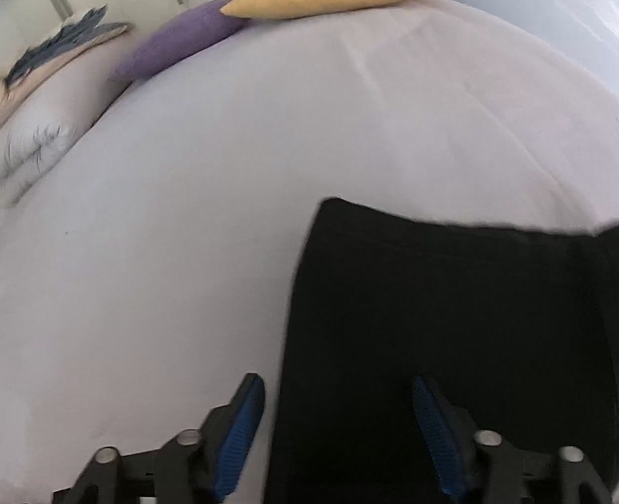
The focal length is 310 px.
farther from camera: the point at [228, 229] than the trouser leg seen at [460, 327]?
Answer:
yes
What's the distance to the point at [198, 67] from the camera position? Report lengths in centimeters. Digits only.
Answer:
54.0
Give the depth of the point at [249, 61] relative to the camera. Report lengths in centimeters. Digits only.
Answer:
44.7
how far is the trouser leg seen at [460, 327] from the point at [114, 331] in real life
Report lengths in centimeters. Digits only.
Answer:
26.8
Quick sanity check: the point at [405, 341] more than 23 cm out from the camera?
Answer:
no
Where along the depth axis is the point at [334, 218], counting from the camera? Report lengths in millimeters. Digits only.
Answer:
190
